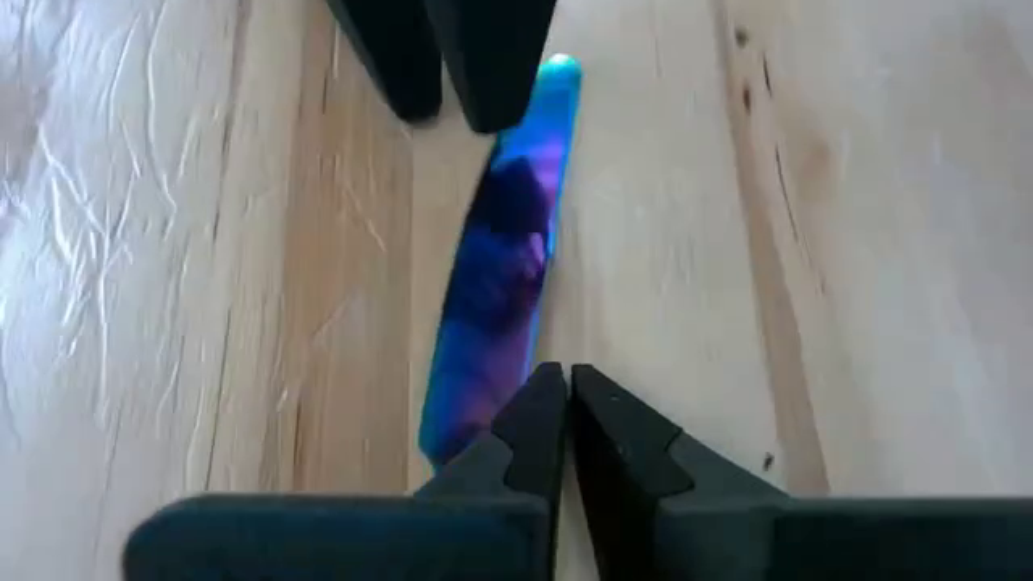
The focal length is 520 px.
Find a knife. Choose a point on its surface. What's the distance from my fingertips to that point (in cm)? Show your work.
Where the fingertips would meet: pixel (568, 386), depth ≈ 11.0 cm
Knife: pixel (496, 289), depth ≈ 12.0 cm
Forward = object depth - fingertip depth = 12.0 - 11.0 = 1.0 cm
Right of the fingertips ≈ -1.6 cm
Down from the fingertips ≈ -2.0 cm
Distance = √(forward² + right² + down²) = √(1.0² + (-1.6)² + (-2.0)²) = 2.7 cm
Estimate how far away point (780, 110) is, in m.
0.151
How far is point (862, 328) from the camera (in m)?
0.131
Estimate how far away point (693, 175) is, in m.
0.141
